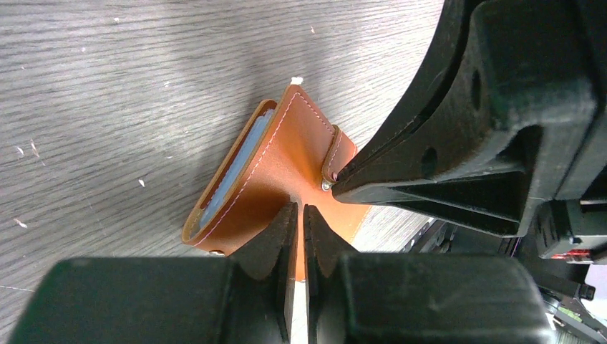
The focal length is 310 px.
which one is more distant pixel (137, 25) or pixel (363, 118)
=> pixel (363, 118)
which one is more distant pixel (524, 225) or pixel (260, 111)
=> pixel (260, 111)
which one is more distant pixel (518, 216) or pixel (263, 193)
=> pixel (263, 193)
Give me the depth of pixel (270, 82). Report lengths in m.
=> 0.141
How far is pixel (260, 111) to pixel (137, 25) (m)?
=> 0.055
